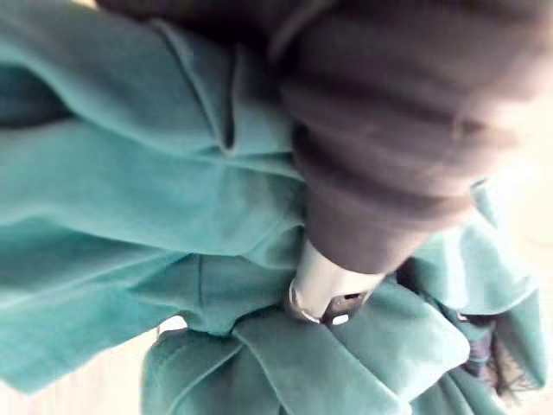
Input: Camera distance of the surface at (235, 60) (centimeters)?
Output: Around 8 centimeters.
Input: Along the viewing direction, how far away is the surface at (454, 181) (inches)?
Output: Around 3 inches.
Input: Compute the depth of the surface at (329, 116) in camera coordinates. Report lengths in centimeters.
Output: Around 8 centimeters.
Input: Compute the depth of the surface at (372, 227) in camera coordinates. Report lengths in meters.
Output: Around 0.08 meters.
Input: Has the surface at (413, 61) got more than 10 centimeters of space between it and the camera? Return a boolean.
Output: False
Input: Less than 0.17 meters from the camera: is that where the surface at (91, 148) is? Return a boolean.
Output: True
